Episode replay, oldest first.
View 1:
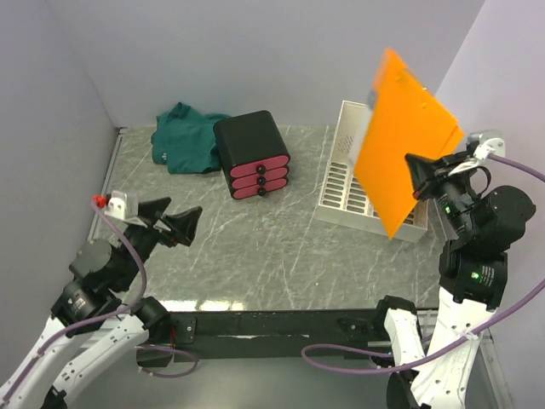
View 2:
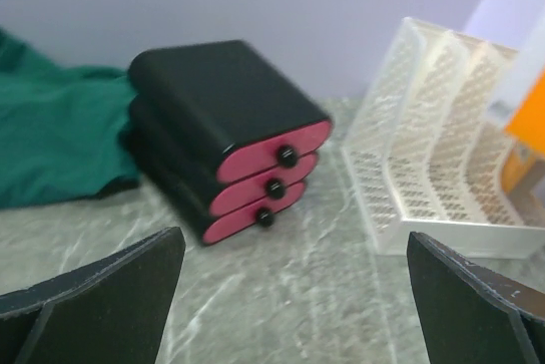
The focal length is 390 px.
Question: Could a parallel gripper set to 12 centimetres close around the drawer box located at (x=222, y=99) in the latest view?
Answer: no

